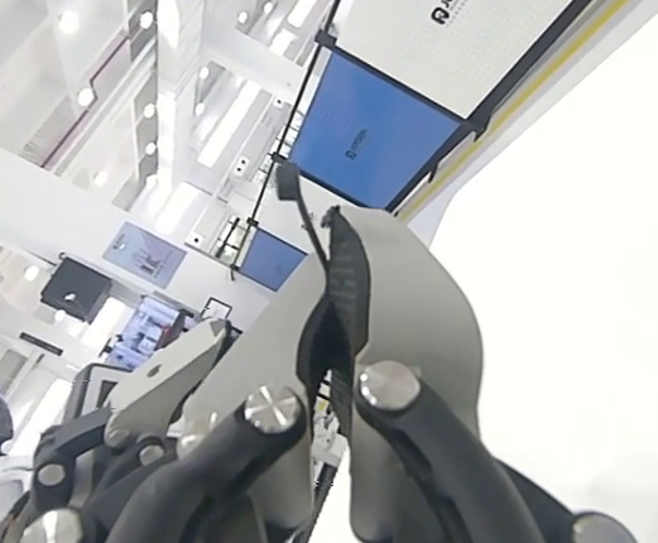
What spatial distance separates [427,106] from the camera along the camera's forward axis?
8.658 ft

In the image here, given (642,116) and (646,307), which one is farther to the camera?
(642,116)

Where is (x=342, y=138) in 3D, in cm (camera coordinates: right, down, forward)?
(9.2, -74.8, 312.2)

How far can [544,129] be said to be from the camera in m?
0.531

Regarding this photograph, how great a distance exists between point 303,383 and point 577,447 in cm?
23.2

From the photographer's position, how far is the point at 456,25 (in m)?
2.196

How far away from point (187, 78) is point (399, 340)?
5.938 metres

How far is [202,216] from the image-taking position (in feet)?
19.010

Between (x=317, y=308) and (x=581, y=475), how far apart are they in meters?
0.221

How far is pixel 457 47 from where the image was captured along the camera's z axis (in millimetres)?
2280

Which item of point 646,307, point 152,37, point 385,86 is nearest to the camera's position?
point 646,307

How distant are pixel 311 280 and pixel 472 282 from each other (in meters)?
0.417

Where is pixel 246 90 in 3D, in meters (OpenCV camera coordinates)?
(-0.822, -1.887, 5.822)

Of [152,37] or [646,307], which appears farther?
[152,37]

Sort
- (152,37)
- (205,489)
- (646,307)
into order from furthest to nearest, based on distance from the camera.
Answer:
(152,37) > (646,307) > (205,489)

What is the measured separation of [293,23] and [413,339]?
6.111 metres

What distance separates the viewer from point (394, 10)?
88.87 inches

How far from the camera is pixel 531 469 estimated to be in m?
0.314

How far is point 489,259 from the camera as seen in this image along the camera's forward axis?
0.506 metres

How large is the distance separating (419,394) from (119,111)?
19.016 ft

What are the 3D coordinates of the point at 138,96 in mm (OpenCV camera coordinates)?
(-1811, -1698, 5484)

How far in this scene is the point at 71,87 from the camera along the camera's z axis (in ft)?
15.885

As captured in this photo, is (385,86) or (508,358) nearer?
(508,358)
